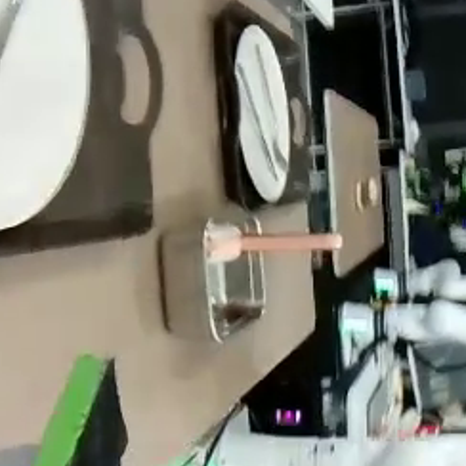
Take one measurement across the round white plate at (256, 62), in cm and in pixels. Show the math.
Physical span ≈ 25.8 cm
Edge pixels: (258, 27), (268, 200)
Span in pixels = sqrt((268 - 258)^2 + (200 - 27)^2) = 173 px
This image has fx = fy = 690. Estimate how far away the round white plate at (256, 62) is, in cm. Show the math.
Depth = focal length * physical span / span in pixels = 690 * 25.8 / 173 = 102.9 cm
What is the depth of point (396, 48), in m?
3.675
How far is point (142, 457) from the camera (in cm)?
59.7
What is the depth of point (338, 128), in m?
2.093
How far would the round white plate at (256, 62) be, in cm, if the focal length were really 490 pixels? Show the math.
Depth = focal length * physical span / span in pixels = 490 * 25.8 / 173 = 73.1 cm
